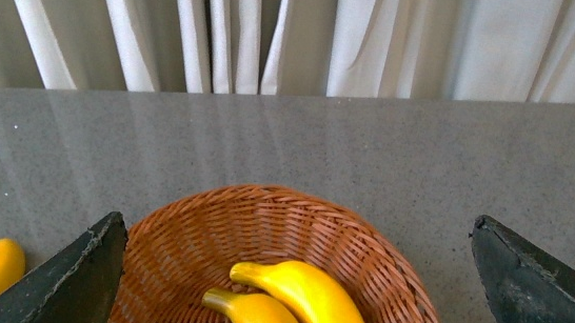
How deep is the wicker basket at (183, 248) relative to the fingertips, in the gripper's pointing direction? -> About 17.1 cm along the axis.
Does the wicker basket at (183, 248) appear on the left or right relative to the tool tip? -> For the wicker basket at (183, 248), it's left.
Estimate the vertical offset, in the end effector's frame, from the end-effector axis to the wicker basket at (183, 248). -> Move the gripper 18.2 cm down.
